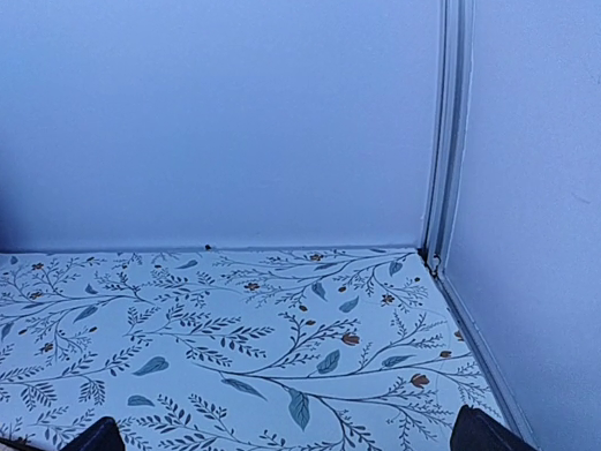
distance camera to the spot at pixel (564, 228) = 0.26 m
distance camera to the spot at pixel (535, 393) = 0.27 m
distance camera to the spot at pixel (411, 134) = 0.46 m
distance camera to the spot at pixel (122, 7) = 0.39 m
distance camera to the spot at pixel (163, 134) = 0.45 m
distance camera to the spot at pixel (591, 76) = 0.21 m
